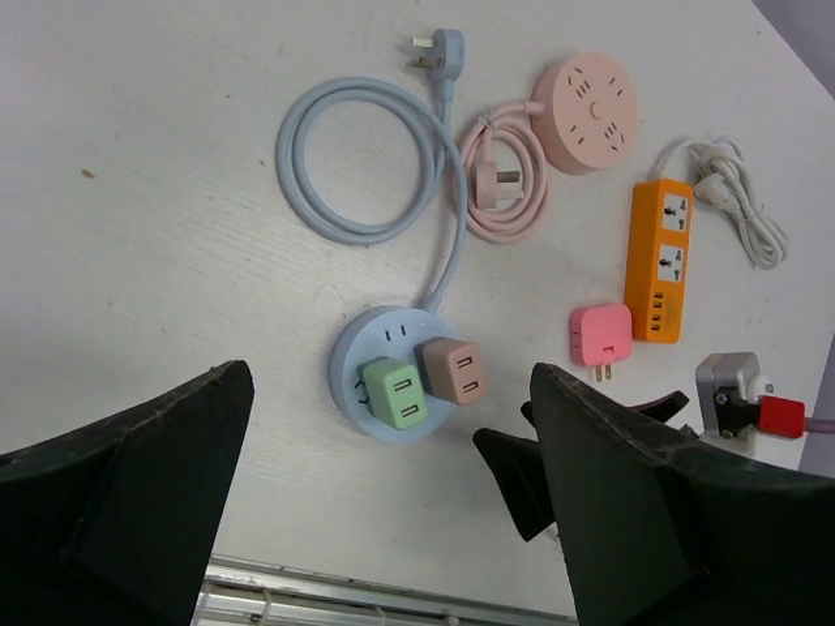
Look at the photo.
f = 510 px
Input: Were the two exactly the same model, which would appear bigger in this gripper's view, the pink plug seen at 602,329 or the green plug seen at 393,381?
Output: the green plug
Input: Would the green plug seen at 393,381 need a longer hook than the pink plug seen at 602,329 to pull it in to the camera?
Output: no
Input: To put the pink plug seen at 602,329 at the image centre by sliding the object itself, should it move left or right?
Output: left
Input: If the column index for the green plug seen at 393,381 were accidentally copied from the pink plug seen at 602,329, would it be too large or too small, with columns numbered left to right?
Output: too large
